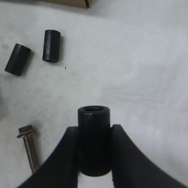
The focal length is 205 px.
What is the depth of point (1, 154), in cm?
23.1
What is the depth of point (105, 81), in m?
0.232
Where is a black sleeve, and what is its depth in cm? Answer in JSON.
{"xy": [95, 143], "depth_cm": 10.6}
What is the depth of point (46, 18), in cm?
24.4
